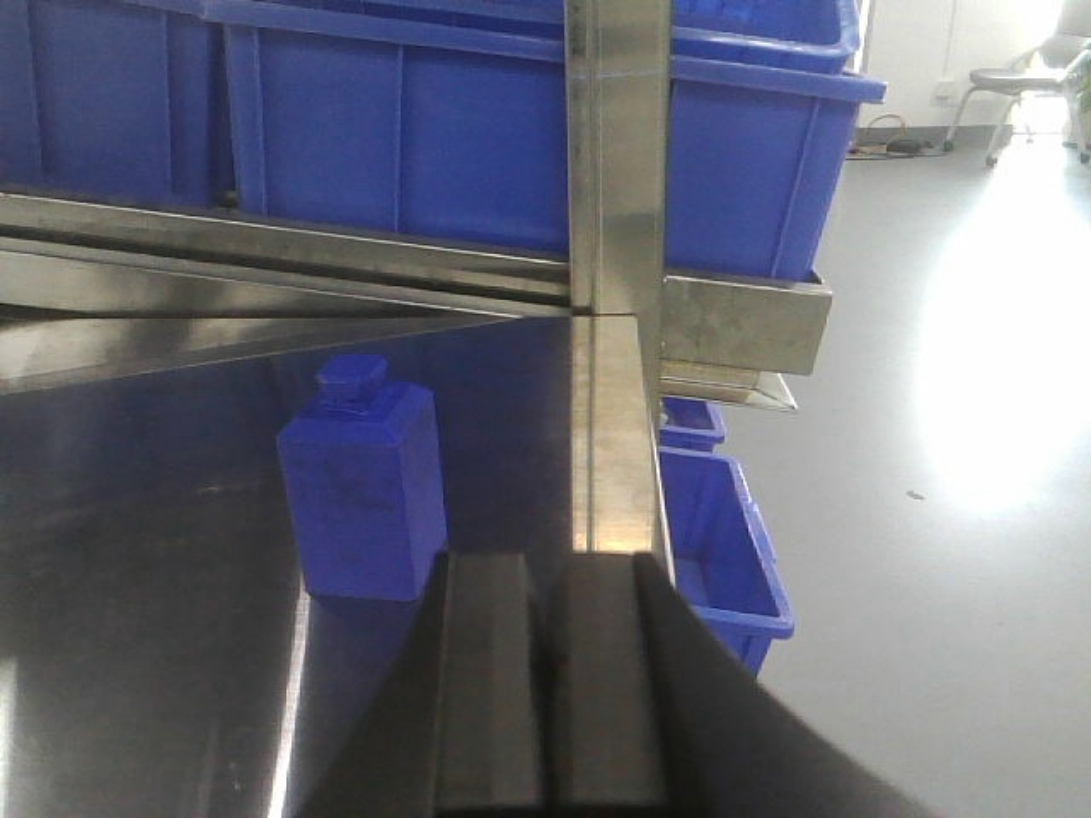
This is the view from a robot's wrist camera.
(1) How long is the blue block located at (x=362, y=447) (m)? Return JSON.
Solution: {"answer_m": 0.093}
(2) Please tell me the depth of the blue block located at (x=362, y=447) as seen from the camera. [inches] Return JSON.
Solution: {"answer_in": 11.6}
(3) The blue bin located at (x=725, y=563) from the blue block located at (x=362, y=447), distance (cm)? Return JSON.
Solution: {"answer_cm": 95.3}
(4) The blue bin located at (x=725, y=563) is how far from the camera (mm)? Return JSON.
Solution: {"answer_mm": 1164}
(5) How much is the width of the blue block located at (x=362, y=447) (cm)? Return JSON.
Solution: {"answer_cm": 5.6}
